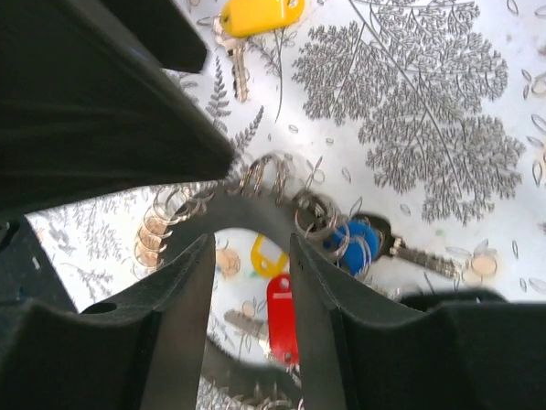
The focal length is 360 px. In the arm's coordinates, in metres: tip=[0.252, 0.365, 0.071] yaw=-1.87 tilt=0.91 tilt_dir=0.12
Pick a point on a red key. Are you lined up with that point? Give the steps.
Red key: at (279, 297)
Going straight down, the gripper lands at: (298, 225)
Error right in the image ≈ -0.011 m
Error up in the image ≈ -0.041 m
Image right, in the arm's axes = (cos(yaw), sin(yaw)) = (cos(-1.87), sin(-1.87)) = (-0.295, -0.956)
Image up, in the arm's axes = (-sin(yaw), cos(yaw)) = (0.956, -0.295)
Move = error right * image right + error up * image up = -0.011 * (-0.295, -0.956) + (-0.041) * (0.956, -0.295) = (-0.036, 0.023) m
Goal = tip + move = (0.252, 0.365) + (-0.036, 0.023) = (0.216, 0.388) m
Length of the move = sqrt((-0.036)^2 + 0.023^2) = 0.043 m
Lined up (within 0.02 m)? 0.043 >= 0.02, so no
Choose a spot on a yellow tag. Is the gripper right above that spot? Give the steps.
Yellow tag: at (267, 9)
Going straight down, the gripper lands at: (298, 225)
Error right in the image ≈ -0.016 m
Error up in the image ≈ 0.116 m
Image right, in the arm's axes = (cos(yaw), sin(yaw)) = (cos(-1.87), sin(-1.87)) = (-0.295, -0.956)
Image up, in the arm's axes = (-sin(yaw), cos(yaw)) = (0.956, -0.295)
Move = error right * image right + error up * image up = -0.016 * (-0.295, -0.956) + 0.116 * (0.956, -0.295) = (0.116, -0.019) m
Goal = tip + move = (0.252, 0.365) + (0.116, -0.019) = (0.368, 0.346) m
Length of the move = sqrt(0.116^2 + (-0.019)^2) = 0.118 m
Lined up (within 0.02 m)? 0.118 >= 0.02, so no
